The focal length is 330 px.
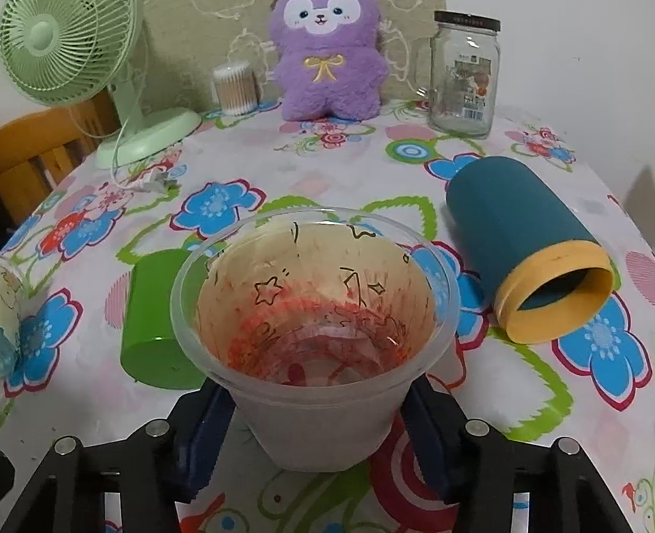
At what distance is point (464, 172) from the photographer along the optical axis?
0.182 m

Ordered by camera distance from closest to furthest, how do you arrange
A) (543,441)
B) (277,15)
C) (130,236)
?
1. (543,441)
2. (130,236)
3. (277,15)

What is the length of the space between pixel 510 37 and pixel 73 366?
0.603m

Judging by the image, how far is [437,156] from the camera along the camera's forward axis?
0.944 ft

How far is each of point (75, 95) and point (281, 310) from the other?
0.387 metres

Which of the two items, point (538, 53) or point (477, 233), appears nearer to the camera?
point (477, 233)

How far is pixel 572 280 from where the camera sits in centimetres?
14.5

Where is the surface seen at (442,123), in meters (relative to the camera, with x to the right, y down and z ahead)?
(0.129, -0.159, 0.326)

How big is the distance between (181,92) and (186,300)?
507mm

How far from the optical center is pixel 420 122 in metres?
0.359

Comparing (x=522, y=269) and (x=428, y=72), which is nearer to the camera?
(x=522, y=269)

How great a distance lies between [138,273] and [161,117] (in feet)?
1.298

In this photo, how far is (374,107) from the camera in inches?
14.21

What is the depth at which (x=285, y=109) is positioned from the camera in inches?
14.61

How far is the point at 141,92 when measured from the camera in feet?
1.193

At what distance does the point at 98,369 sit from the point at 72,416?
0.033 m

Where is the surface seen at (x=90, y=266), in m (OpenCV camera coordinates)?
(-0.187, -0.002, 0.211)

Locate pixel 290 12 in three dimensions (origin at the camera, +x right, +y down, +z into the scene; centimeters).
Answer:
(-4.0, -30.5, 30.4)

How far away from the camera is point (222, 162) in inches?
12.13

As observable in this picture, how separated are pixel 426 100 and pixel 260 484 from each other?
483 millimetres

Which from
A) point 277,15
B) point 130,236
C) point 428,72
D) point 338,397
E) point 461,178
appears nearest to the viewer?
point 338,397

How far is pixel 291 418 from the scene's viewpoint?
0.250 ft
